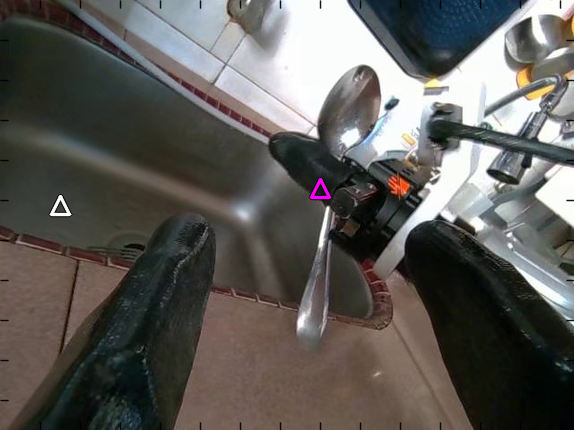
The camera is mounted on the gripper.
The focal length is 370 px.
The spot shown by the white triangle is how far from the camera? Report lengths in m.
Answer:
0.388
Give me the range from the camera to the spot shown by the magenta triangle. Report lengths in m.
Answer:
0.222
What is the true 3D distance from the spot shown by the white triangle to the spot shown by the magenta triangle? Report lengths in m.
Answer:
0.318
